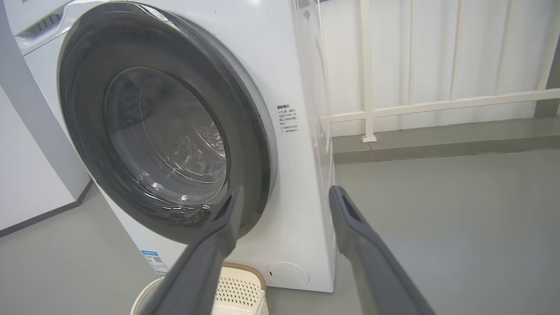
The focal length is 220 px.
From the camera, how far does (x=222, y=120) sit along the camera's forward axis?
1.111 ft

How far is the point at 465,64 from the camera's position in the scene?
817 mm

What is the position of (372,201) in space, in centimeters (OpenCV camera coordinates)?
(31.5, 15.9, 74.5)

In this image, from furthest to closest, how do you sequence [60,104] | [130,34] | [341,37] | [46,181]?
[46,181], [341,37], [60,104], [130,34]

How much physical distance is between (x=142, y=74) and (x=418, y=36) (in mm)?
948

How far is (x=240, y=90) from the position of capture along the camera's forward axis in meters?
0.30

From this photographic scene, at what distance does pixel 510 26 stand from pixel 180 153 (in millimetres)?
1189

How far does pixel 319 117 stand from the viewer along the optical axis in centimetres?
44.0

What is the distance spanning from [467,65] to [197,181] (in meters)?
1.07

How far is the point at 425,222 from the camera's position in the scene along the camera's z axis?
629 millimetres

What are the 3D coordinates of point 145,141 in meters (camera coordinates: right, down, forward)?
(-0.314, -0.032, 0.482)

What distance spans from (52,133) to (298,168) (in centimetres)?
154.2

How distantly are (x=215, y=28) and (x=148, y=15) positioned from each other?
0.296 feet

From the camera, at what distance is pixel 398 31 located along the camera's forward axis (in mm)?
819

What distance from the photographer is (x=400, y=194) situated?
74.9 centimetres

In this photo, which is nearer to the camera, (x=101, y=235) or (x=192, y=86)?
(x=192, y=86)

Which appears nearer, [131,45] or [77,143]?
[131,45]

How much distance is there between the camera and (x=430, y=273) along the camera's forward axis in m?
0.50

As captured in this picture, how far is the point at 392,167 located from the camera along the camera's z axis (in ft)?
2.93

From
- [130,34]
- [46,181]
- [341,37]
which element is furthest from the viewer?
[46,181]

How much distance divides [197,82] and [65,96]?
11.18 inches

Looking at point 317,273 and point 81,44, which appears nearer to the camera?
point 81,44

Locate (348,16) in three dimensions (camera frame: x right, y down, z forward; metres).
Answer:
(0.254, -0.535, 0.811)
